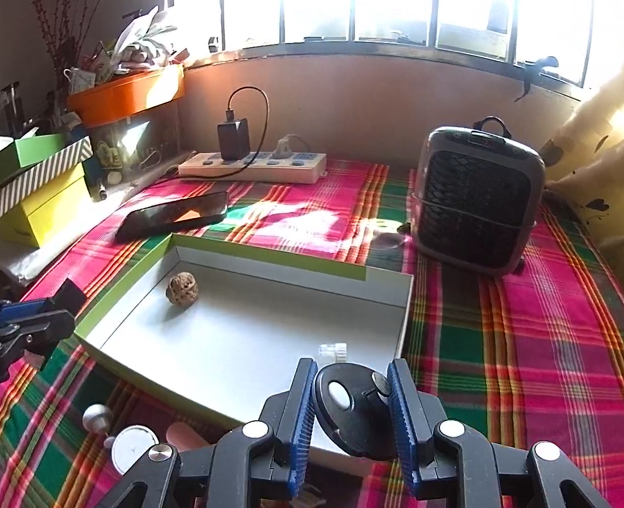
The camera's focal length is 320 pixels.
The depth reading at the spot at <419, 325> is 0.239 metres.
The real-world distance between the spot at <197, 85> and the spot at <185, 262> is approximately 0.496 metres.
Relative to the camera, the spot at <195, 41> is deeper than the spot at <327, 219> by 0.182 metres.
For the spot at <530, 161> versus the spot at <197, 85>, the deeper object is the spot at <197, 85>.
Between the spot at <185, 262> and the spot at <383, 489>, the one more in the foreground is the spot at <383, 489>.
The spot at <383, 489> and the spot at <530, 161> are 0.265 metres apart.
